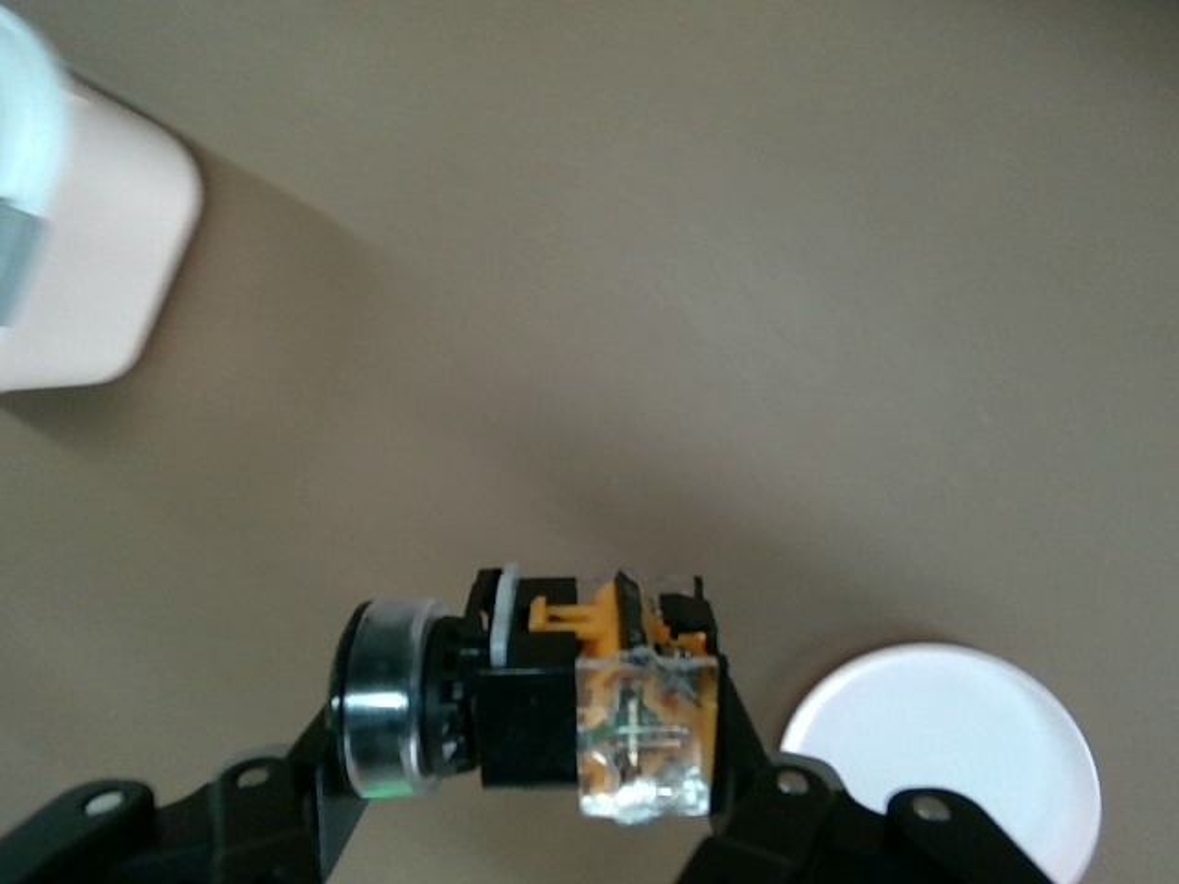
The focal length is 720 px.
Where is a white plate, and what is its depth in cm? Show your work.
Pixel: (944, 717)
Edge pixels: (817, 687), (1098, 798)
Apparent span = sqrt((1098 - 817)**2 + (798 - 687)**2) = 302 px
Actual span ~ 17.2 cm
Depth = focal length * actual span / apparent span = 720 * 17.2 / 302 = 41.0 cm
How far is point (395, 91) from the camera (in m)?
0.486
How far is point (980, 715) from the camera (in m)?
0.440
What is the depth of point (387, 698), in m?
0.118
